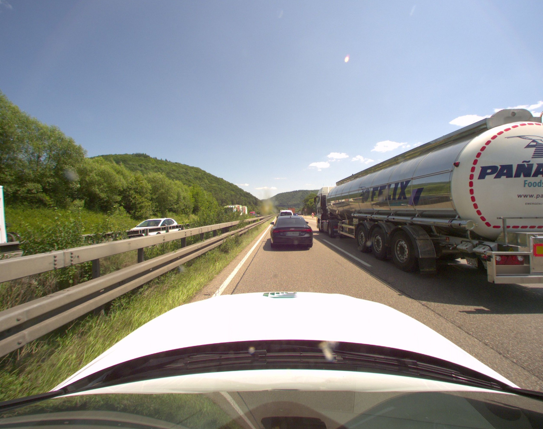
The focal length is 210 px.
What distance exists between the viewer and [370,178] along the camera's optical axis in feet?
25.5

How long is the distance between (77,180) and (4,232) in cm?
2222

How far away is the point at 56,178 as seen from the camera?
2394cm

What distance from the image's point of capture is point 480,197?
135 inches

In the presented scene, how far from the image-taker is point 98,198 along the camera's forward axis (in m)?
33.0

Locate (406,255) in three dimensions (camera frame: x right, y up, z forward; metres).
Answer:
(3.43, -1.02, 5.19)

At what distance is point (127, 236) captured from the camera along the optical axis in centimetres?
377

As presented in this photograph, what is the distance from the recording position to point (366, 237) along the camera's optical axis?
7589 mm

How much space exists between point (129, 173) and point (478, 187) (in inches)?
1849

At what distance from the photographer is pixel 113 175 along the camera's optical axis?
3091 centimetres

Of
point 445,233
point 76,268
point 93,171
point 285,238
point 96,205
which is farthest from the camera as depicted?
point 96,205

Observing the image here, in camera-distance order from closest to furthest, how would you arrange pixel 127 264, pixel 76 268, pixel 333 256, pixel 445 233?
pixel 76 268 → pixel 127 264 → pixel 445 233 → pixel 333 256

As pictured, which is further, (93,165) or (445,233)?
(93,165)

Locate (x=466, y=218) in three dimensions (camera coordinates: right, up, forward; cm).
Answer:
(358, -7, 373)

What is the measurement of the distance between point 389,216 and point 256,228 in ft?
39.8

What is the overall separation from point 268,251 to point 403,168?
5303 millimetres

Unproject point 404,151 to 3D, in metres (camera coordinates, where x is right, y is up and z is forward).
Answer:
(4.14, 1.92, 6.33)

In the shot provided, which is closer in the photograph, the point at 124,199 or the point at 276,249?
the point at 276,249

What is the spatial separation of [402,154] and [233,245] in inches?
266

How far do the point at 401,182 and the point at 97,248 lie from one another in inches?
256

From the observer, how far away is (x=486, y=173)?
3.33 m

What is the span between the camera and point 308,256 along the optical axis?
7.15 meters

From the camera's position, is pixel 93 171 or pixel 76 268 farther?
pixel 93 171
